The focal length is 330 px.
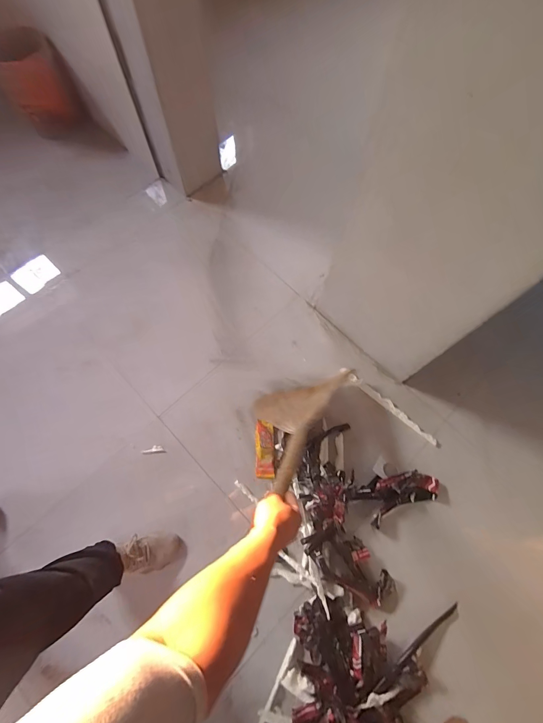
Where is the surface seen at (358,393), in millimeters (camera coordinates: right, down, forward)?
(347, 129, 1313)

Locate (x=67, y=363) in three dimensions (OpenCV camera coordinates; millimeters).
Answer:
(-884, 8, 1424)

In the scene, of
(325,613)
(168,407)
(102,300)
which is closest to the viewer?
(325,613)

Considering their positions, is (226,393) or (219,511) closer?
(219,511)

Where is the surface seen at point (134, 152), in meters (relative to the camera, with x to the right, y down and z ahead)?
(-0.750, -1.147, 1.802)

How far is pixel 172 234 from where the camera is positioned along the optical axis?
1.67 m

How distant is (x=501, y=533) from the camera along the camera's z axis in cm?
166.1

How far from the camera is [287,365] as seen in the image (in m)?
1.38

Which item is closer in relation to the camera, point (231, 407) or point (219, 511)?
point (219, 511)

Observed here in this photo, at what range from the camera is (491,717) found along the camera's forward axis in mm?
1101

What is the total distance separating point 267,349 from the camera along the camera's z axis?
1438 millimetres

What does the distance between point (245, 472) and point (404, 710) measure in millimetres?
826

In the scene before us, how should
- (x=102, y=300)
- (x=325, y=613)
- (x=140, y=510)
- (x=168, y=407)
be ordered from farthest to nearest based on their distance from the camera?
(x=102, y=300) > (x=168, y=407) > (x=140, y=510) > (x=325, y=613)

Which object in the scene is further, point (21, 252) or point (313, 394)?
point (21, 252)

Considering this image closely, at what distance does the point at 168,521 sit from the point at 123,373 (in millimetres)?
622

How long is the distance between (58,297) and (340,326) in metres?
1.33

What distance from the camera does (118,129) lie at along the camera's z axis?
1736mm

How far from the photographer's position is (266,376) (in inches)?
53.93

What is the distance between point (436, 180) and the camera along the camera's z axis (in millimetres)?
1409

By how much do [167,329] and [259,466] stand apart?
0.74 metres

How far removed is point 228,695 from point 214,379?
1036 mm

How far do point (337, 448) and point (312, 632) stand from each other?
0.58m

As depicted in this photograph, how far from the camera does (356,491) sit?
1.17 metres
